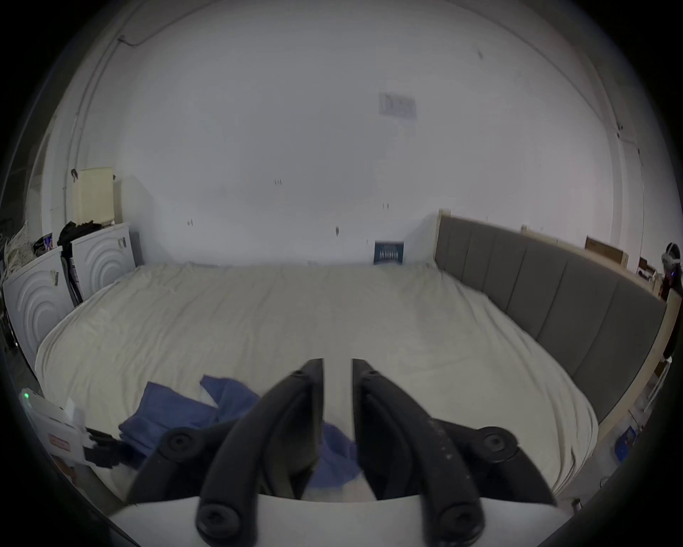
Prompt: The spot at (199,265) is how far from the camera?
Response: 105 cm

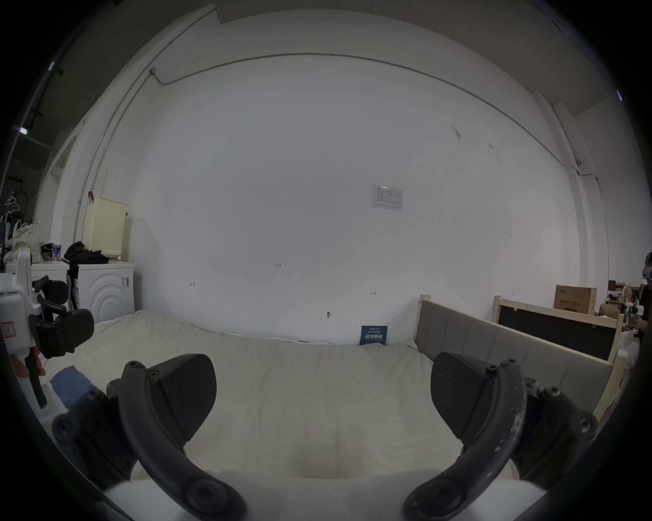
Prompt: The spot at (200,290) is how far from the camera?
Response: 116 cm

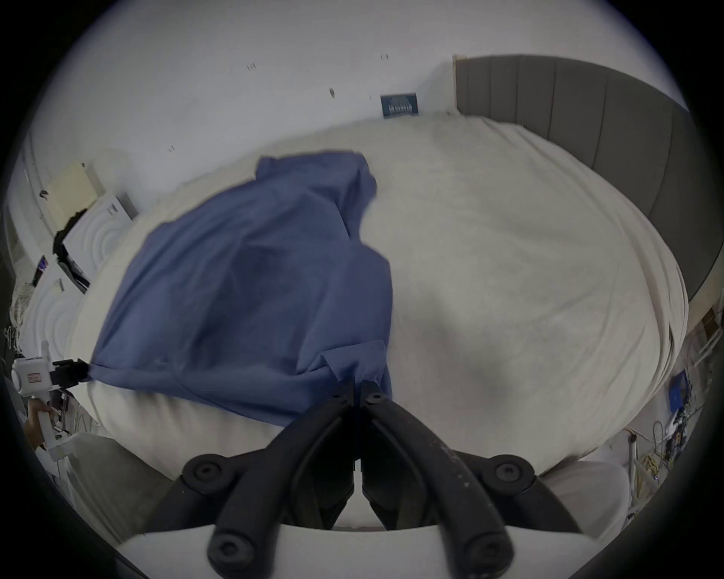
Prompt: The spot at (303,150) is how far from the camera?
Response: 51 cm

